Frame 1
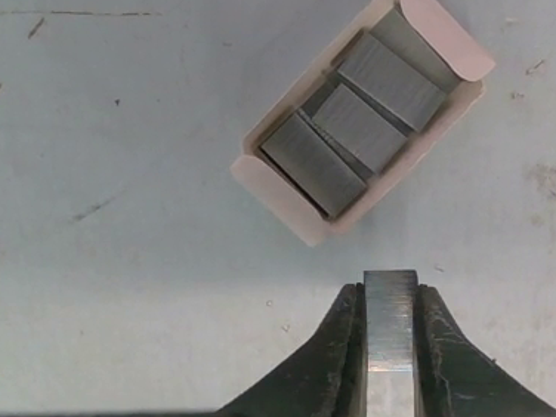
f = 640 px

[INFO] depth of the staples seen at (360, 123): 165 millimetres.
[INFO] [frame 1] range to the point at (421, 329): 111 millimetres.
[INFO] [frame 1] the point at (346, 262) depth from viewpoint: 175 millimetres.
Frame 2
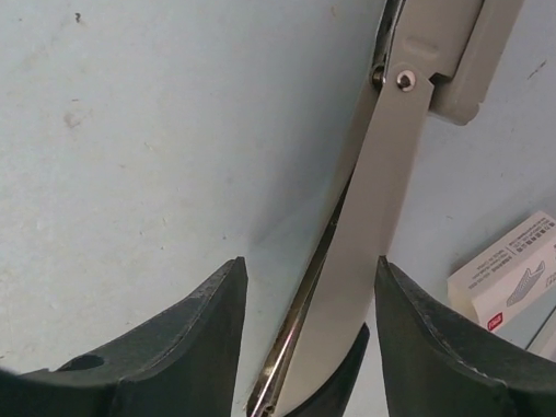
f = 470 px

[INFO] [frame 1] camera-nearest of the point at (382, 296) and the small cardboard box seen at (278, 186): The point at (382, 296).
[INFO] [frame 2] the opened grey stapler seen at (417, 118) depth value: 134 millimetres.
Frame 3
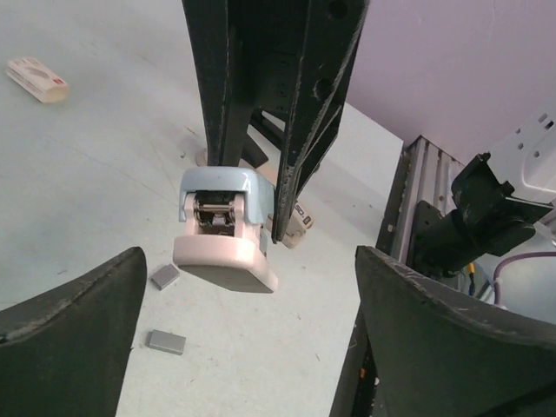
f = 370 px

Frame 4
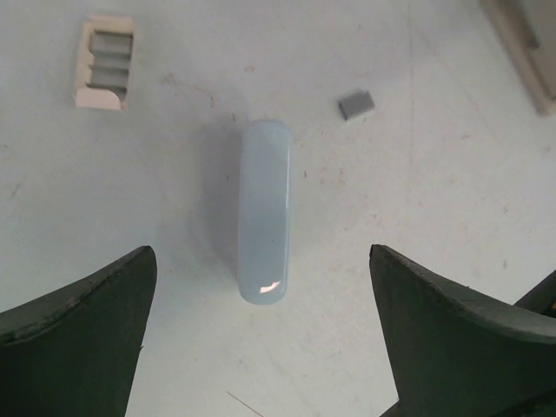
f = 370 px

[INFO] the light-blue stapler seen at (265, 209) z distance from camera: 205 millimetres.
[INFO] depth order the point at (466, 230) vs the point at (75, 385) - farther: The point at (466, 230).
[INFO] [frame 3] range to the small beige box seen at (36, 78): 364 millimetres.
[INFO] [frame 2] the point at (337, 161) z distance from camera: 162 millimetres.
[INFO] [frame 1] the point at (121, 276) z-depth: 182 millimetres.
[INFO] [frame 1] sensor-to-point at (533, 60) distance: 161 millimetres.
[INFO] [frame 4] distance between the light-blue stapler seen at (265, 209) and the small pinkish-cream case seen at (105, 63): 155 millimetres.
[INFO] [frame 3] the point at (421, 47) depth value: 652 millimetres.
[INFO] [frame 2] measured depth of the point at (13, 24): 120 millimetres.
